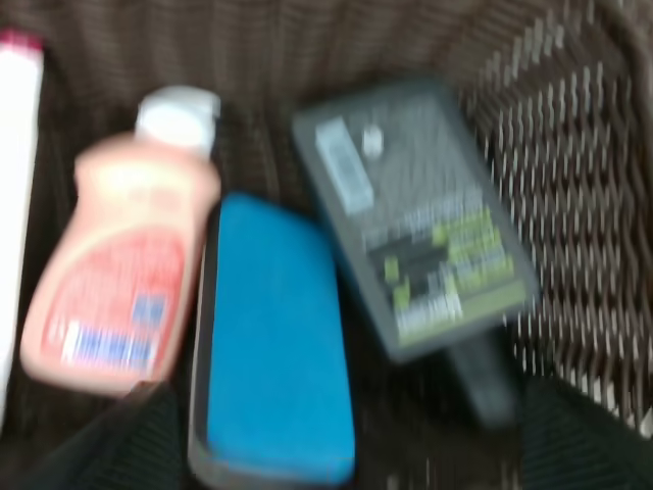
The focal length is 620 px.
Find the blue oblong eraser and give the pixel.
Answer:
[270, 338]

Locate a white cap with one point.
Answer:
[179, 118]

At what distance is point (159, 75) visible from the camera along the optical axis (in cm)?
26.0

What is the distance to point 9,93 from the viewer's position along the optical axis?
226mm

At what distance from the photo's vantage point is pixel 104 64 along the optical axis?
249 mm

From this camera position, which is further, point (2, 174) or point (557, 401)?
point (2, 174)

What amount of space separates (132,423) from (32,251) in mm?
163

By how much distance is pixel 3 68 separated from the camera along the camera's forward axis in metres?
0.225

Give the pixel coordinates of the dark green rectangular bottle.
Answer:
[413, 214]

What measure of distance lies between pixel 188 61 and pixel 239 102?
0.031 metres

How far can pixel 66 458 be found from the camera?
90 millimetres

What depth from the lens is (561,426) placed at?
0.104 m

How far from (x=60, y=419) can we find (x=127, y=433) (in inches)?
6.36

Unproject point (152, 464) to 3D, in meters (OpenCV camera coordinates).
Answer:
(-0.031, 0.037, 0.107)

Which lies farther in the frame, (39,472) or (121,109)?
(121,109)

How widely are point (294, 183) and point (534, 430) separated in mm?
194

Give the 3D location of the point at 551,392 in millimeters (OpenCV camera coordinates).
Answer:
(39, 25, 110)

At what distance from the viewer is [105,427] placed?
9.9 centimetres

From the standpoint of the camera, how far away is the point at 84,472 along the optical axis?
0.285 feet
